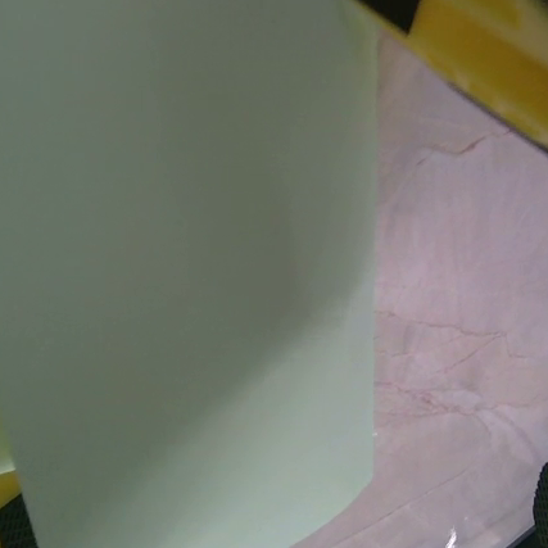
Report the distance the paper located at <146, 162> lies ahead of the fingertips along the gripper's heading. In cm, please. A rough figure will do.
3
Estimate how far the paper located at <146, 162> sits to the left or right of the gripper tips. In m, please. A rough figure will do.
left: 0.03
